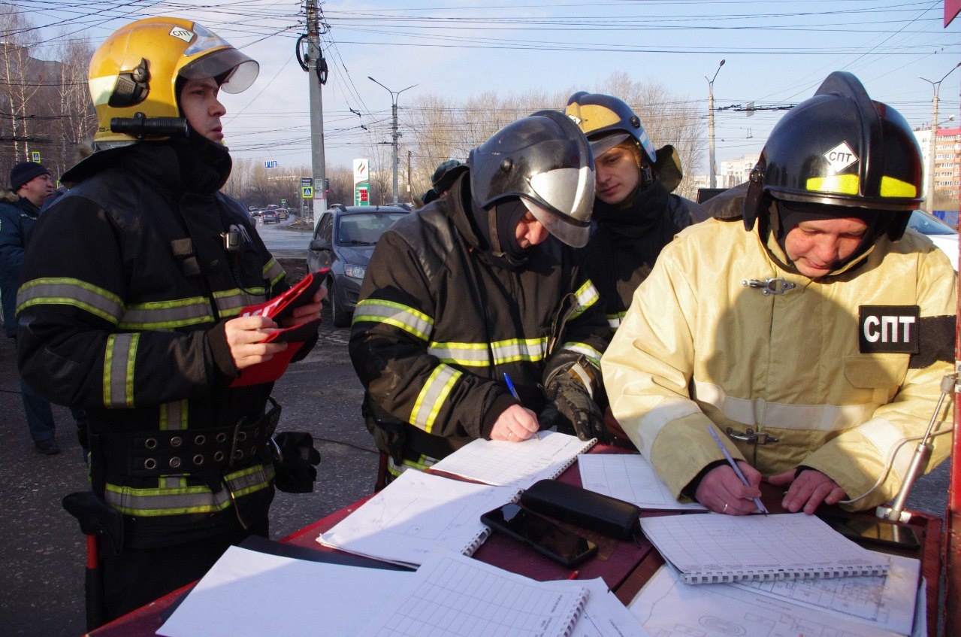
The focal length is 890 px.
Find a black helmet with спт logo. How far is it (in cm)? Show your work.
Location: (840, 156)
Edges: (760, 160), (919, 154)
Apparent size = sqrt((919 - 760)^2 + (160 - 154)^2) = 159 px
Physical size ≈ 22.8 cm
Depth = focal length * physical size / apparent size = 890 * 22.8 / 159 = 127.6 cm
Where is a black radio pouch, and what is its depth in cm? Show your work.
Location: (583, 508)
Edges: (524, 491), (640, 526)
Apparent size = sqrt((640 - 524)^2 + (526 - 491)^2) = 121 px
Physical size ≈ 15.9 cm
Depth = focal length * physical size / apparent size = 890 * 15.9 / 121 = 117.0 cm
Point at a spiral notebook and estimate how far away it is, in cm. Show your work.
Location: (758, 547)
Edges: (645, 534), (889, 565)
Apparent size = sqrt((889 - 645)^2 + (565 - 534)^2) = 246 px
Physical size ≈ 30.9 cm
Depth = focal length * physical size / apparent size = 890 * 30.9 / 246 = 111.8 cm
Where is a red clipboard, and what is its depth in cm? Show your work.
Location: (282, 334)
Edges: (254, 384), (321, 269)
Apparent size = sqrt((321 - 254)^2 + (384 - 269)^2) = 133 px
Physical size ≈ 20.1 cm
Depth = focal length * physical size / apparent size = 890 * 20.1 / 133 = 134.5 cm
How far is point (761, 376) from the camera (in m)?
1.36
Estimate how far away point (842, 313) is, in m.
1.34
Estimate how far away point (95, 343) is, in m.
1.27
